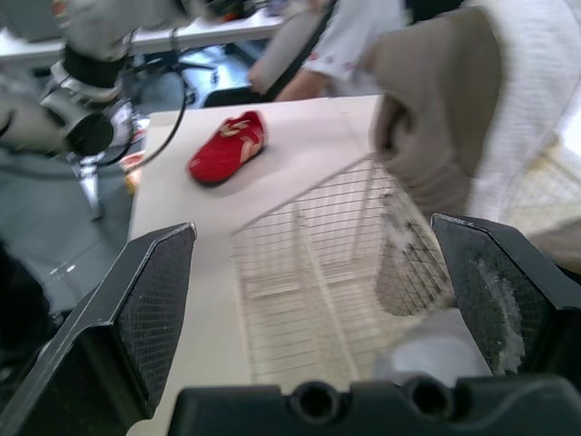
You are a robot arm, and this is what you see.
The distance between the camera and the red shoe comes out to fifty-six centimetres.
At its longest, the red shoe measures roughly fifteen centimetres.
